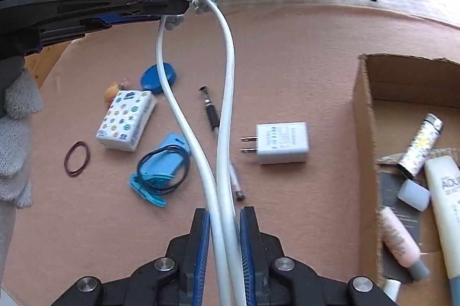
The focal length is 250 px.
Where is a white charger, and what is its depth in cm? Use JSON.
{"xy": [280, 141], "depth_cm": 22.7}
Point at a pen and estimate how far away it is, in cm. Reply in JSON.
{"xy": [210, 108], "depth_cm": 28.1}
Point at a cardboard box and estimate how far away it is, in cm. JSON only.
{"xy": [397, 90], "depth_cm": 22.0}
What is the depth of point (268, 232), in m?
0.215
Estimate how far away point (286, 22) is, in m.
0.337
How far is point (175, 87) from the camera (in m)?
0.324
